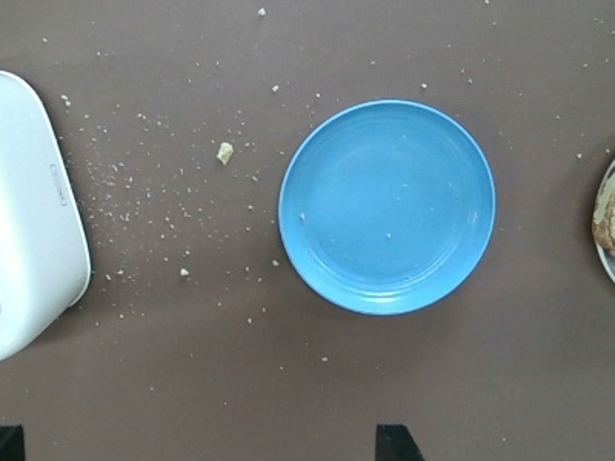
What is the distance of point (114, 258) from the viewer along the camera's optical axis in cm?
55.9

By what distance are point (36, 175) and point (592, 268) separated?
52.1 cm

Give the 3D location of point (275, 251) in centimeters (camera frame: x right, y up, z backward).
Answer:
(-3.1, -2.0, -57.4)

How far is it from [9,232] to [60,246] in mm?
80

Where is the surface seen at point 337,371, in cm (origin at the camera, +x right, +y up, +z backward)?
(2.8, -13.9, -60.3)

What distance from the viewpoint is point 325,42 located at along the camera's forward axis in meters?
0.543

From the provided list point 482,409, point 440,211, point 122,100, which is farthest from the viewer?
point 482,409

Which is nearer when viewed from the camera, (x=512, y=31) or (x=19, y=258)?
(x=19, y=258)

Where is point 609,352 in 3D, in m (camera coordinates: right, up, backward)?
(0.297, -0.120, -0.627)

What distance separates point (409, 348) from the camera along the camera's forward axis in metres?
0.606

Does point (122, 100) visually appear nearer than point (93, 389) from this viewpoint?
Yes

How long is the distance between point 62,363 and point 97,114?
0.249 metres

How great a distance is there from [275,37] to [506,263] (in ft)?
1.011

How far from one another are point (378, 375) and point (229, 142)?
27.4 cm

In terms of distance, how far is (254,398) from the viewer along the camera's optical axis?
0.600 metres

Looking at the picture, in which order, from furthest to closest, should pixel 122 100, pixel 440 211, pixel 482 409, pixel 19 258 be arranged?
pixel 482 409 > pixel 440 211 > pixel 122 100 > pixel 19 258

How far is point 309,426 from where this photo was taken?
61.1 cm

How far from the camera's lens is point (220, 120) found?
546 millimetres

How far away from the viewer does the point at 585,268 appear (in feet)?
1.997

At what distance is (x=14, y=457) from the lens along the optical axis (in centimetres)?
13.8

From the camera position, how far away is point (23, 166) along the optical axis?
0.435 m

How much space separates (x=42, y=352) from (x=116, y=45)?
0.308 meters

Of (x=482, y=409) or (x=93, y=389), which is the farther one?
(x=482, y=409)
